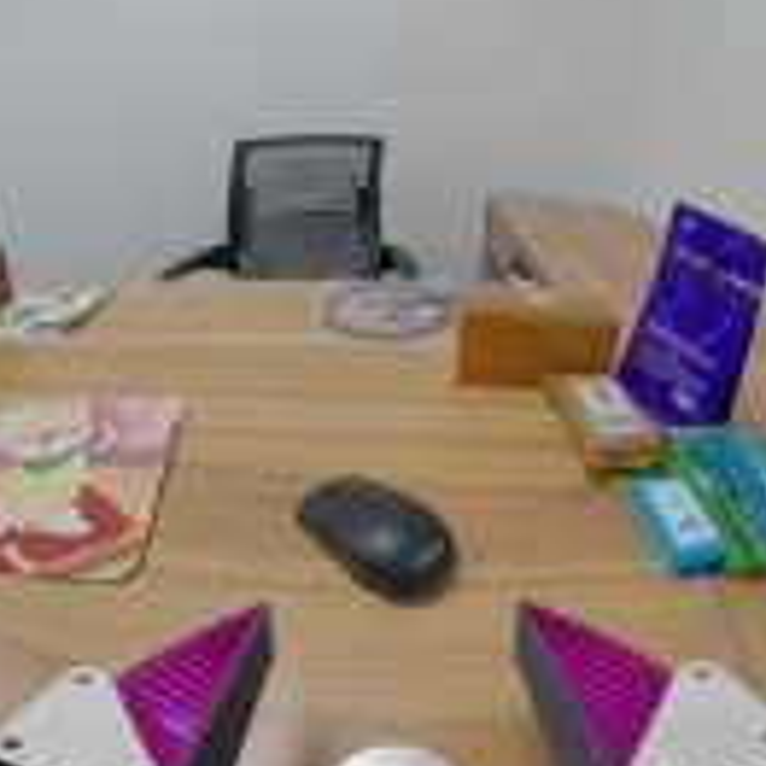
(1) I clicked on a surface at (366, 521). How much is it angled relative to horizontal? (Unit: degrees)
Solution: 13
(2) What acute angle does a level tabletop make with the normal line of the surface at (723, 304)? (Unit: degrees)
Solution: 10
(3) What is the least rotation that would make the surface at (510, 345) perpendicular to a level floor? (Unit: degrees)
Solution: 2
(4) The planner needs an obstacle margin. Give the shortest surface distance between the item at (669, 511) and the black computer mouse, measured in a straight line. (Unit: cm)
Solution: 14.8
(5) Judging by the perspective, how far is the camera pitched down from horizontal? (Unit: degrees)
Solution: 32
